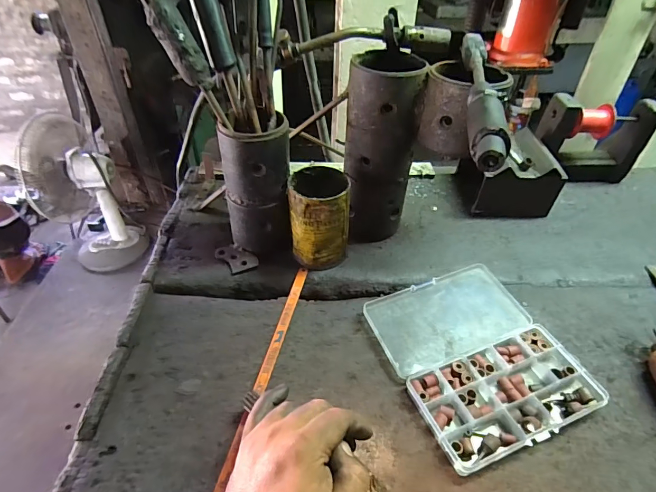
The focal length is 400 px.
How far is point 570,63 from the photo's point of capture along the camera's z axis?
102.0cm

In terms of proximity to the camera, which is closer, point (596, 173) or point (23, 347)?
point (596, 173)

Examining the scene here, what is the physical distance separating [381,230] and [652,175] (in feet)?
1.773

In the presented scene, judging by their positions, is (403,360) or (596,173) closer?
(403,360)

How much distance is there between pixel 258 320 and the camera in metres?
0.468

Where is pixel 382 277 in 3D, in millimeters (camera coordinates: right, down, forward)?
(71, 41, 515)

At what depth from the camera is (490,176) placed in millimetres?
570

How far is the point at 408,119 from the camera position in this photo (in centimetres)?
45.7

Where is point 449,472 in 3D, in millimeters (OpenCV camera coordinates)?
(108, 200, 352)

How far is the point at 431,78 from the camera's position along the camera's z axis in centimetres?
42.6

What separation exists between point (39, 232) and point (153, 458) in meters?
2.355

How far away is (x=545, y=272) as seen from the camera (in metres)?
0.527

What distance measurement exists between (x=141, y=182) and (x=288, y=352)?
188.8cm

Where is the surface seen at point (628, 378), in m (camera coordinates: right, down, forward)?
(0.315, 0.139, 0.416)

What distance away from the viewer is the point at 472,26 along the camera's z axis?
0.808 m

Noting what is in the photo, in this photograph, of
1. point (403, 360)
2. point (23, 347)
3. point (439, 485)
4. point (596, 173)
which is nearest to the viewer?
point (439, 485)

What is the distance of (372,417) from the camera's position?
1.278 feet

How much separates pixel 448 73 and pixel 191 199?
16.00 inches

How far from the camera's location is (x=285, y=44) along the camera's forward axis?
1.573 ft

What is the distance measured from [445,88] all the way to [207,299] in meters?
0.359

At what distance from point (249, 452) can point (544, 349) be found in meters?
0.318

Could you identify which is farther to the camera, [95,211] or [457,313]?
[95,211]

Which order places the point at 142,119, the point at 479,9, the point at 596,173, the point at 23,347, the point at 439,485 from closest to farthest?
1. the point at 439,485
2. the point at 596,173
3. the point at 479,9
4. the point at 23,347
5. the point at 142,119
